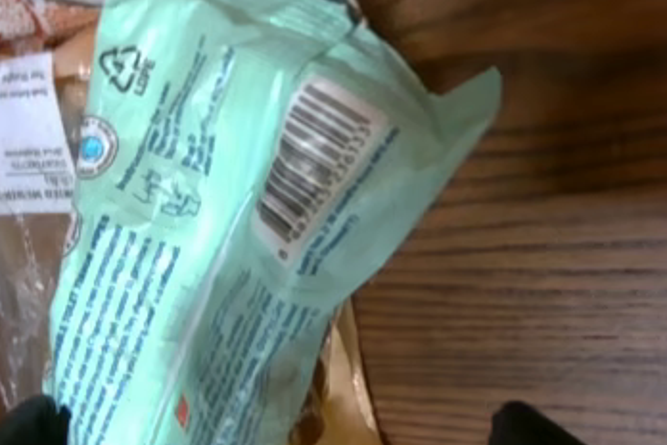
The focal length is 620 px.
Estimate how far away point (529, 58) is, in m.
0.117
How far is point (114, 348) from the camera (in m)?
0.129
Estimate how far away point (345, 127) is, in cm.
10.0
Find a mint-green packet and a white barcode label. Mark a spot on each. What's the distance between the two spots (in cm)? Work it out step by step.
Mint-green packet: pixel (273, 148), depth ≈ 10.7 cm
White barcode label: pixel (332, 121), depth ≈ 10.1 cm
Offset across the image ≈ 1.1 cm
Depth offset = 10.7 − 10.1 = 0.6 cm
Distance = √(offset across the image² + depth offset²) = √(1.1² + 0.6²) = 1.3 cm
